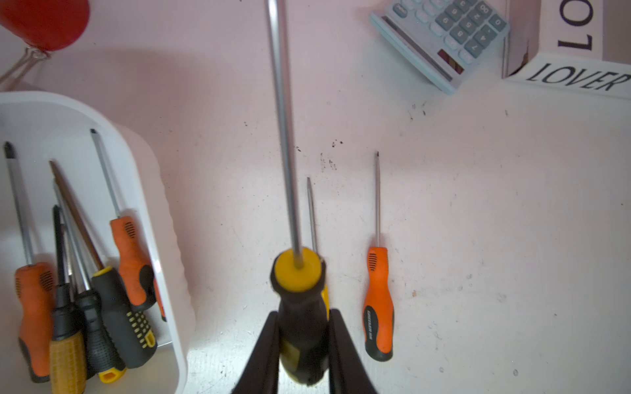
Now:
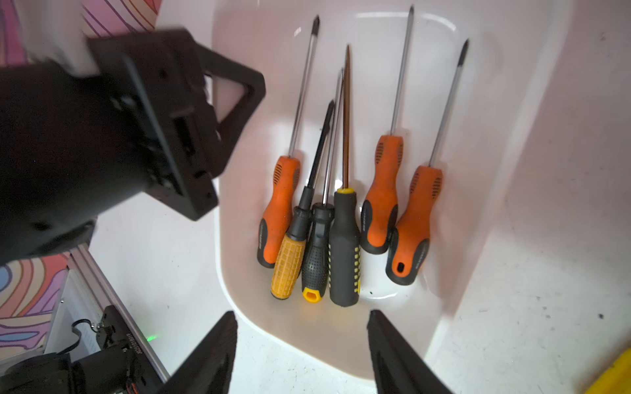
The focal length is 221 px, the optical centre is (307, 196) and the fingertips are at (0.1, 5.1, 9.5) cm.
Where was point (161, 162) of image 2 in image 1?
out of view
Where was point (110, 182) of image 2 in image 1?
out of view
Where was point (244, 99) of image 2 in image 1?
out of view
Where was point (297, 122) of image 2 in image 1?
[24, 232]
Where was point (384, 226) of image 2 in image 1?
[137, 286]
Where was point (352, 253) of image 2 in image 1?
[126, 319]
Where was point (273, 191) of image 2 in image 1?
[22, 304]
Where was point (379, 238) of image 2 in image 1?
[139, 296]
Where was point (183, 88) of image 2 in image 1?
out of view
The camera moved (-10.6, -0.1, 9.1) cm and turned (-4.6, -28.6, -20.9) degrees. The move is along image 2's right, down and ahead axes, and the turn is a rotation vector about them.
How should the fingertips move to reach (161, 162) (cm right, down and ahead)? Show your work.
In image 1: out of view, so can't triangulate
Estimated depth ≈ 10.0 cm
Right of the camera = (x − centre x) × depth / focal length = (161 − 307) × 10.0 / 221 = -6.6 cm
Down from the camera = (y − centre y) × depth / focal length = (162 − 196) × 10.0 / 221 = -1.5 cm
From the fingertips = (right, down, depth) − fingertips = (-6.6, -1.5, 10.0) − (0.1, 5.1, 9.5) = (-6.7, -6.6, 0.5) cm
Between the fingers? no
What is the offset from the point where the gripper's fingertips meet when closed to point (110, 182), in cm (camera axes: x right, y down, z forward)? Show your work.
In image 1: out of view, so can't triangulate
Estimated depth ≈ 9.5 cm
Right of the camera = (x − centre x) × depth / focal length = (110 − 307) × 9.5 / 221 = -8.5 cm
Down from the camera = (y − centre y) × depth / focal length = (182 − 196) × 9.5 / 221 = -0.6 cm
From the fingertips = (right, down, depth) − fingertips = (-8.5, -0.6, 9.5) − (0.1, 5.1, 9.5) = (-8.6, -5.7, 0.0) cm
Between the fingers? no
